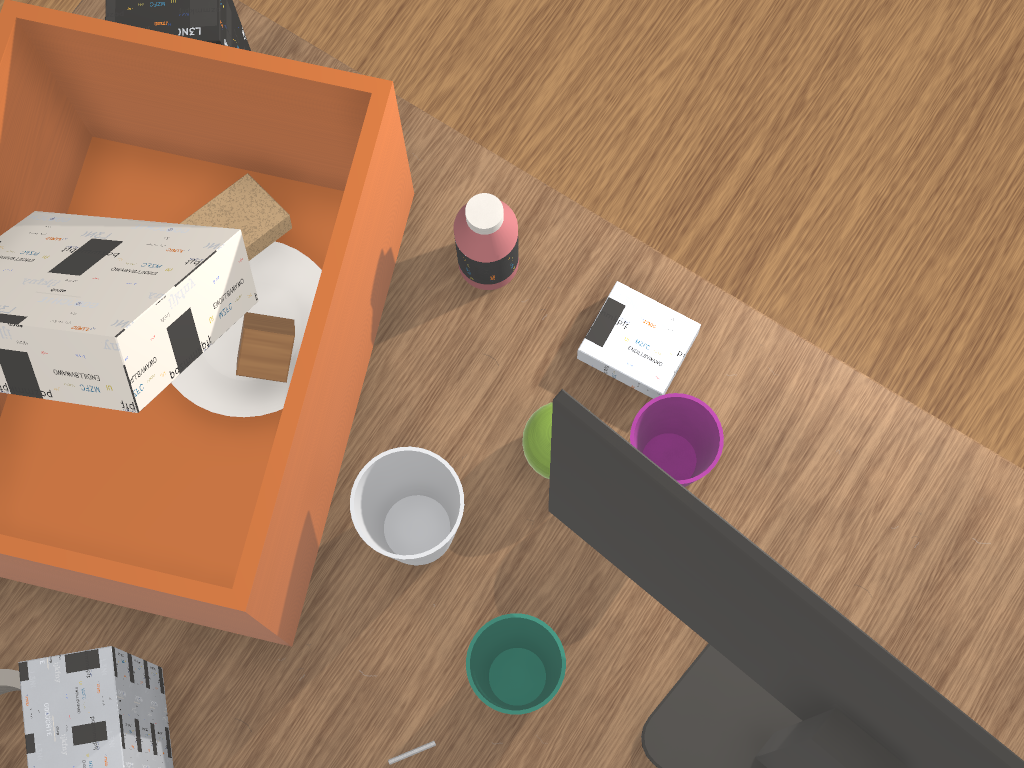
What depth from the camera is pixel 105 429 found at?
1356 millimetres

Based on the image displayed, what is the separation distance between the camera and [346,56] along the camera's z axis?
2.484 metres

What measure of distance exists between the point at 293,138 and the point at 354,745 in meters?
0.488

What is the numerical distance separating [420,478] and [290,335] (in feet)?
0.514

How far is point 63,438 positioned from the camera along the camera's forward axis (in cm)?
135.5

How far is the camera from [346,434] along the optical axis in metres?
1.341

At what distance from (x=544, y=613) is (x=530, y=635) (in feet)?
0.212

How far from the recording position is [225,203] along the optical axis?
1368mm

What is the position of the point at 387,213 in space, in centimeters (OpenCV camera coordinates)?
(-9.9, -13.6, 130.0)

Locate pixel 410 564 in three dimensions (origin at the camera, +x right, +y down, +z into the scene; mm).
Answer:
(-82, 146, 1318)

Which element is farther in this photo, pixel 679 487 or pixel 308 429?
pixel 308 429

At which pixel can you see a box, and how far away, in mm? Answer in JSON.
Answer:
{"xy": [113, 305], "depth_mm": 1114}

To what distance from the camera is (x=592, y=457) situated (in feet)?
3.059

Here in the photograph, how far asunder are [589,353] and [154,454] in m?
0.369

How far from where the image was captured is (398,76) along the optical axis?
8.118 ft

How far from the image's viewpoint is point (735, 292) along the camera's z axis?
2.376 meters

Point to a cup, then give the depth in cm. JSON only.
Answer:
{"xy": [515, 663], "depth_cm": 130.0}

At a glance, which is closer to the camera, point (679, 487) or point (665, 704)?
point (679, 487)

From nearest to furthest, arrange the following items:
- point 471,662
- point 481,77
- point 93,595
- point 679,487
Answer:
point 679,487 → point 471,662 → point 93,595 → point 481,77
